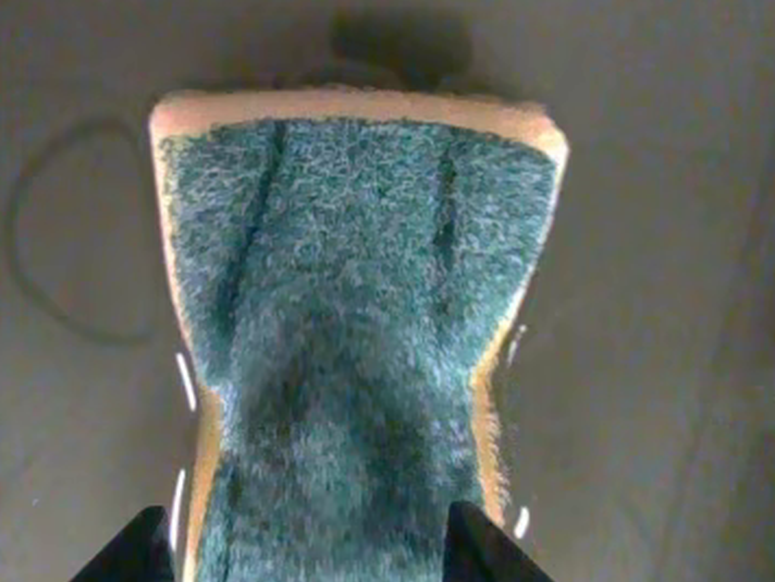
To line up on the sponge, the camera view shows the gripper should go up.
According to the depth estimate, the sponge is 0.09 metres from the camera.
